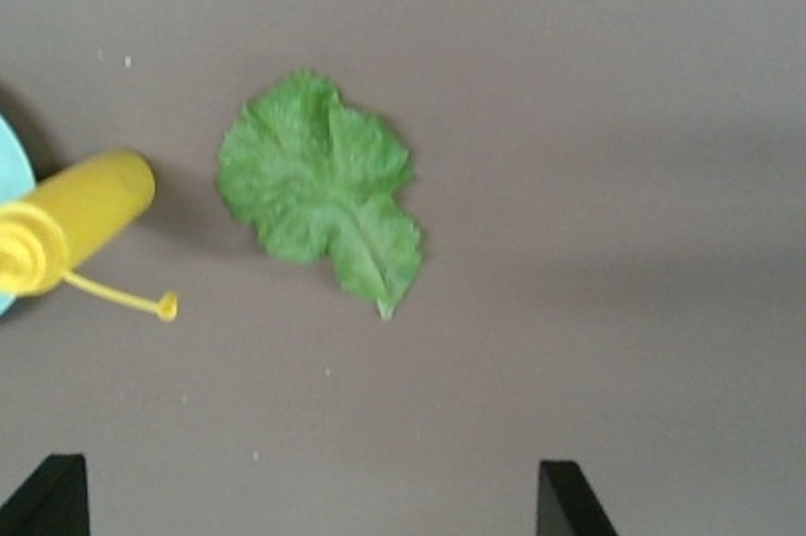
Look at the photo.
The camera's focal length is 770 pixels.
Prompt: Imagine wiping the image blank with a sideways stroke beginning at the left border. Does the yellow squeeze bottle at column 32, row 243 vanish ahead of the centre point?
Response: yes

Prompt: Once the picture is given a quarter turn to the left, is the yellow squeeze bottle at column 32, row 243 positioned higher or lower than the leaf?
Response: lower

